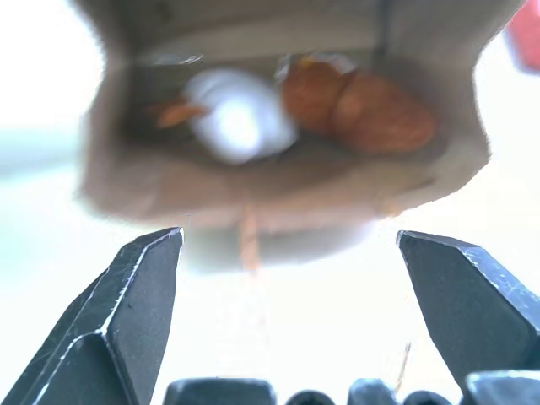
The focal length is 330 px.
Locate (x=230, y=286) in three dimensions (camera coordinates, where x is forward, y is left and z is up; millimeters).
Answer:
(159, 17, -40)

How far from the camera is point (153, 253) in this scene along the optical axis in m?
0.078

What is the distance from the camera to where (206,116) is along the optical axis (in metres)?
0.186

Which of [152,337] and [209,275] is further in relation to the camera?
[209,275]

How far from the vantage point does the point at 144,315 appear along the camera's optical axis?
7.0cm

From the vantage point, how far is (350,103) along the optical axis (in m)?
0.186

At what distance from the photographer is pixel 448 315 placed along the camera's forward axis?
7.9 cm

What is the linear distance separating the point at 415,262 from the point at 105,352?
0.080 metres

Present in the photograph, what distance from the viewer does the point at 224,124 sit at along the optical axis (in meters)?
0.189

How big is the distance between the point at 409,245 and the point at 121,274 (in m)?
0.078

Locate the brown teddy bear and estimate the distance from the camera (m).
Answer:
(359, 105), 0.185 m

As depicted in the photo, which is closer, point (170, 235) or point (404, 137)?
point (170, 235)

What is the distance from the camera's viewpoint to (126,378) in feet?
0.202

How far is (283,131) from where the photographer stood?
0.194 metres

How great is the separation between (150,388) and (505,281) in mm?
77

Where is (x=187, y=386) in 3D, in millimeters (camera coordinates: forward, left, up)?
(52, 12, -28)

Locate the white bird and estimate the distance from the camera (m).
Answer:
(237, 117), 0.191 m

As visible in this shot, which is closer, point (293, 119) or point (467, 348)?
point (467, 348)

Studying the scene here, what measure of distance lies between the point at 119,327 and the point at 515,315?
72mm
